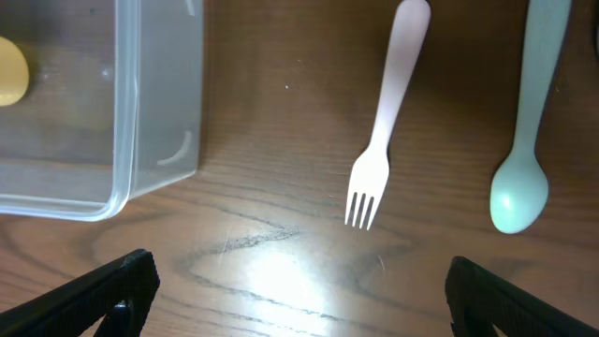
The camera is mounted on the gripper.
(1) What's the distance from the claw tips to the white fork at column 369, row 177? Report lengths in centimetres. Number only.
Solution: 13.7
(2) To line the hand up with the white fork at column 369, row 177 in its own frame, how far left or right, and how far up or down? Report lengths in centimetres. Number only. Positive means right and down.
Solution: (5.1, 2.6)
